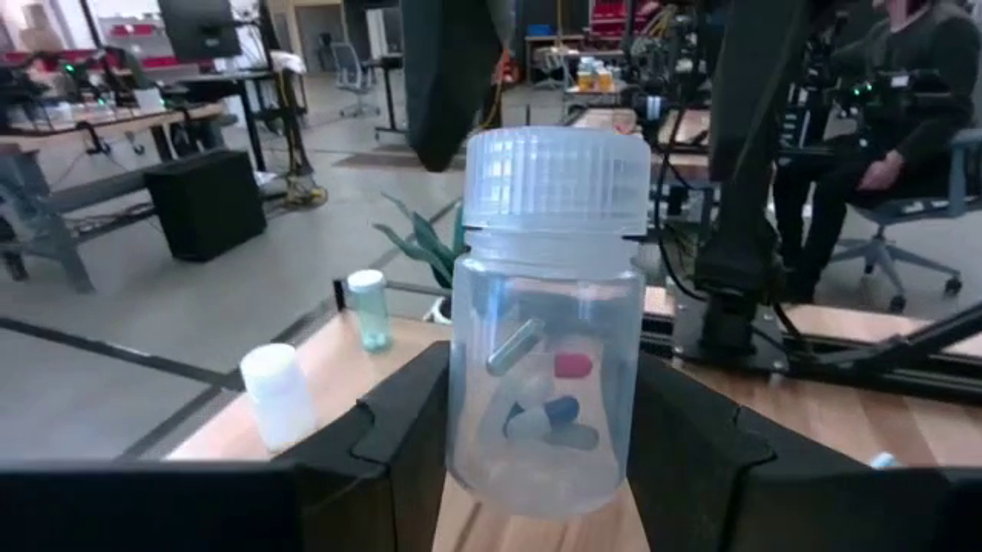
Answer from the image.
Prompt: what correction lines the end effector up with the white cap at pixel (557, 178)? horizontal and vertical
I need it in cm. Positive means right and up.
Response: 0.0, 4.3

Prompt: Tell me the end-effector-frame translation to the white bottle at pixel (273, 377). I need it in cm. Use signs: + is right and up and forward.
Response: -14.0, -9.8, 15.6

Prompt: Checking: how far is the white cap at pixel (557, 178) from my camera right now? I need it in cm.
Response: 8.1

